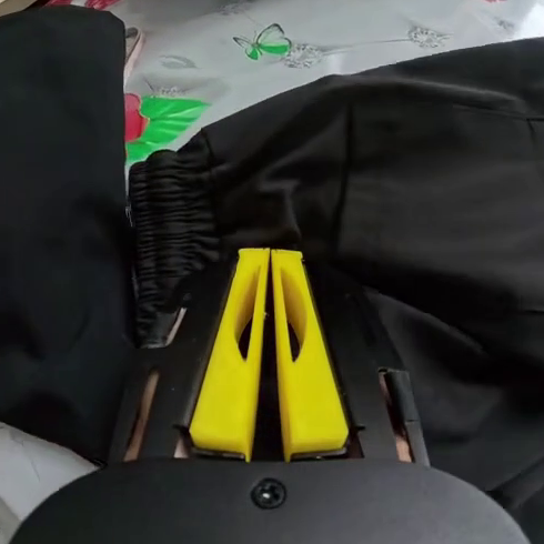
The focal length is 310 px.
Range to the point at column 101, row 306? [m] 0.126
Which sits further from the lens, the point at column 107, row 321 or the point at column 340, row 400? point at column 107, row 321
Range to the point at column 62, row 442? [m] 0.109
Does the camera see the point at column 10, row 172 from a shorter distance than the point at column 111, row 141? yes
